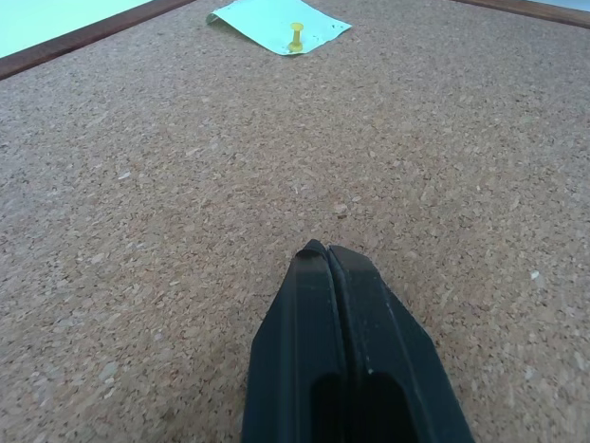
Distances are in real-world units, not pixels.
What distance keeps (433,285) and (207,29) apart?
0.628 ft

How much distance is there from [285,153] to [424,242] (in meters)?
0.059

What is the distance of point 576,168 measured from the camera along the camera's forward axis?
13.0cm

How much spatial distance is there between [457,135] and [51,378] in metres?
0.151

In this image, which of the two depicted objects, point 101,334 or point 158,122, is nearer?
point 101,334

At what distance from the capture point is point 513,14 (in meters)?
0.219

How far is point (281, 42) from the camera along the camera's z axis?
0.199m

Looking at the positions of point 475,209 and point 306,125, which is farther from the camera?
point 306,125

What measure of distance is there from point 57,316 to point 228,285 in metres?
0.045

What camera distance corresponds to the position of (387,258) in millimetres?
107

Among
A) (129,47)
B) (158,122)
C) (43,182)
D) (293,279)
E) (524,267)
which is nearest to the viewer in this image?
(293,279)

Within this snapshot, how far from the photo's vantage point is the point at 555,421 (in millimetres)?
79

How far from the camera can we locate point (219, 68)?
18.2 centimetres

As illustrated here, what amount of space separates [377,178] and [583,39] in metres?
0.163

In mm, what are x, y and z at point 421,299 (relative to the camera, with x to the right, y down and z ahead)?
(34, 21, 98)

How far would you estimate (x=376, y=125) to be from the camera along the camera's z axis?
14.9 centimetres

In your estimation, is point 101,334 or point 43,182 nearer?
point 101,334

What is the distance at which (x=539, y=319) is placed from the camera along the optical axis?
0.094 meters

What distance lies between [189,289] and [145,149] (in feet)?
0.220

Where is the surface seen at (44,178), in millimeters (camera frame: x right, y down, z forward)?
(-90, -15, 132)

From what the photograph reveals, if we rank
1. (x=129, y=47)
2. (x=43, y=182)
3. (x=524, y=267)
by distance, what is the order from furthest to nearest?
1. (x=129, y=47)
2. (x=43, y=182)
3. (x=524, y=267)

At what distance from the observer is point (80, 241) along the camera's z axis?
0.371 ft

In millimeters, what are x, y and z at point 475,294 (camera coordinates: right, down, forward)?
(48, 20, 99)
